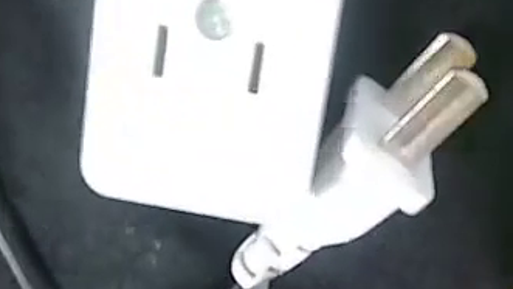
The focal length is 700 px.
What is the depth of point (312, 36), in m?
0.087
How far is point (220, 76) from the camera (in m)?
0.087
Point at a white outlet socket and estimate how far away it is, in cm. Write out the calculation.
Position in the image: (219, 31)
Endpoints: (97, 2), (335, 30)
Span in the image = √((335 − 97)² + (30 − 2)²) = 240 px
True span ≈ 2.9 cm
Distance = focal length × true span ÷ span in the image = 700 × 2.9 ÷ 240 = 8.5 cm
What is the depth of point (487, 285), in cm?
12.5
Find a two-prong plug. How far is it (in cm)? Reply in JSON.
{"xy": [382, 162], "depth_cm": 9.6}
